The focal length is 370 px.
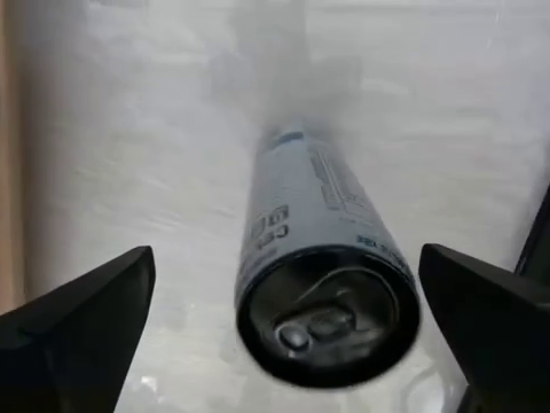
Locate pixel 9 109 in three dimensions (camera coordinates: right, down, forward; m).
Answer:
(-0.147, -0.054, 0.195)

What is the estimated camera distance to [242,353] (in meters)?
0.323

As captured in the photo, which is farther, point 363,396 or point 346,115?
point 363,396

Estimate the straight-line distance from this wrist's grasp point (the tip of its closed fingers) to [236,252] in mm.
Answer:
176

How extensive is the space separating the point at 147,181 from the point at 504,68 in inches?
9.34

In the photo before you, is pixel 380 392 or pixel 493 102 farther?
pixel 380 392

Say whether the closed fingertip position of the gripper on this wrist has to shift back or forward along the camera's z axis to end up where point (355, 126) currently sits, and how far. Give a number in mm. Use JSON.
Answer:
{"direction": "forward", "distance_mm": 131}

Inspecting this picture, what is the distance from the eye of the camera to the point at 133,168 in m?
0.254

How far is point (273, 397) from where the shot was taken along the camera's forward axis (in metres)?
0.346

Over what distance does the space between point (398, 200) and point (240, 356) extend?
19.0 centimetres

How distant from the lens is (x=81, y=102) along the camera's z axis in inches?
9.29

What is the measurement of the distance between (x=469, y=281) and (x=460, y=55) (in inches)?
7.14

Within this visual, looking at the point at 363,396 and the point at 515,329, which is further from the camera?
the point at 363,396

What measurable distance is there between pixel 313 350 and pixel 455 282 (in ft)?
0.149

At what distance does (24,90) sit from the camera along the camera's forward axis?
9.16 inches

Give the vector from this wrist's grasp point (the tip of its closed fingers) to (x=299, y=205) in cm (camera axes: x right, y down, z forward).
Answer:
(0.4, -1.9, 1.1)

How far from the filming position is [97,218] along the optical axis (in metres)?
0.271

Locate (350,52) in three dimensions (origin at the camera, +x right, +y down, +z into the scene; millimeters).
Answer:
(44, -91, 222)

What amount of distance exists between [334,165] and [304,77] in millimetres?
92

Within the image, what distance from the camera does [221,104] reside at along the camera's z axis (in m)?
0.236

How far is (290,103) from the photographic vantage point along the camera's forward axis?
23.5 cm

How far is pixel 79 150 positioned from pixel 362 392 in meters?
0.313

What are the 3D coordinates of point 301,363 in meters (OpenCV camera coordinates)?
(0.008, 0.048, 0.115)

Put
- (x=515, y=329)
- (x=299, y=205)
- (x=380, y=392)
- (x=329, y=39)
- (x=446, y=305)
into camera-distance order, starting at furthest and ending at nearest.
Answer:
1. (x=380, y=392)
2. (x=329, y=39)
3. (x=299, y=205)
4. (x=446, y=305)
5. (x=515, y=329)

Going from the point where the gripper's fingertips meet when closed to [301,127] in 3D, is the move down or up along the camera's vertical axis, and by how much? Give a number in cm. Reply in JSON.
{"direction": "up", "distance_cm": 6.9}

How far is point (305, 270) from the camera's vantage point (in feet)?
0.331

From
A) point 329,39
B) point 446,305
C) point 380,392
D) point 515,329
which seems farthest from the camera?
point 380,392
